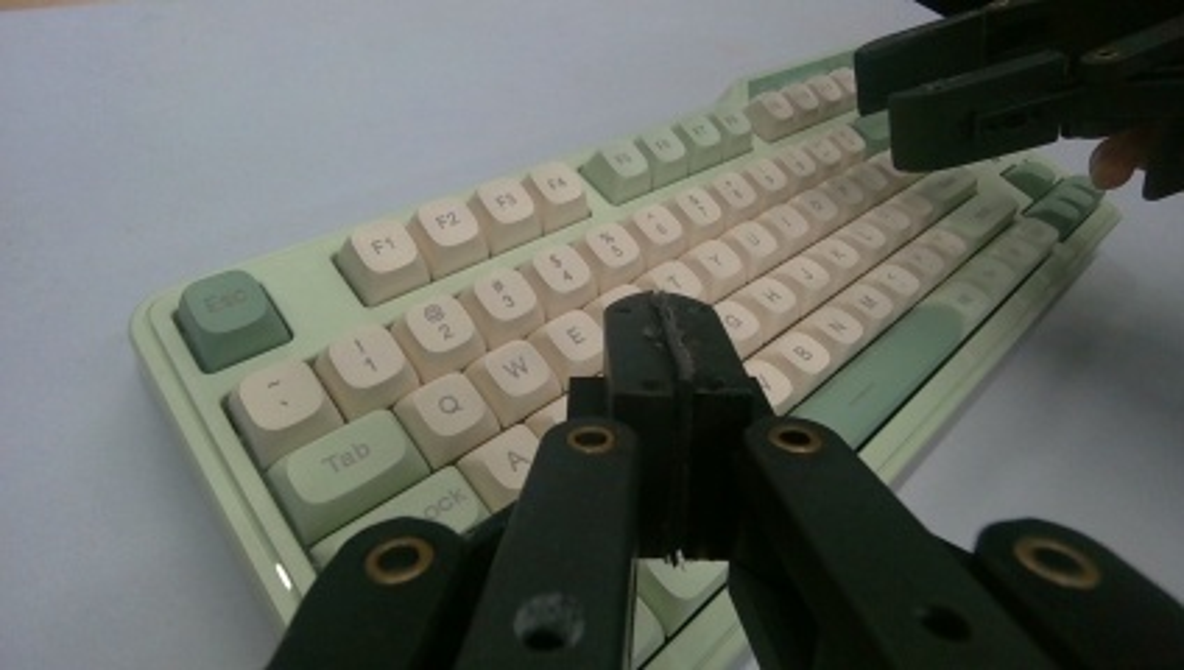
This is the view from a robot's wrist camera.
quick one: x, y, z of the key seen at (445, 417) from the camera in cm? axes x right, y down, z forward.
(-3.2, 1.8, 13.3)

